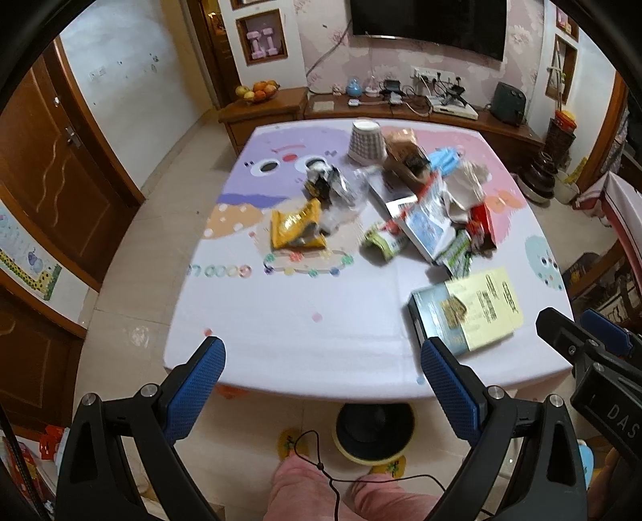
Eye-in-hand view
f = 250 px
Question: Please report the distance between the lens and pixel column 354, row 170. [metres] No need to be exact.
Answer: 0.45 m

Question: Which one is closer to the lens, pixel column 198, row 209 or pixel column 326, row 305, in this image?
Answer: pixel column 326, row 305

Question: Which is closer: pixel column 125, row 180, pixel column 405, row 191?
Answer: pixel column 405, row 191

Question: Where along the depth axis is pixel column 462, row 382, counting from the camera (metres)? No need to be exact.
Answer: 0.07 m

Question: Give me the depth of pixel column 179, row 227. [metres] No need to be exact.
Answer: 1.39 m

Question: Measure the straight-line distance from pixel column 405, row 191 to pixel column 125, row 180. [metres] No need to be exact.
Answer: 2.09 m

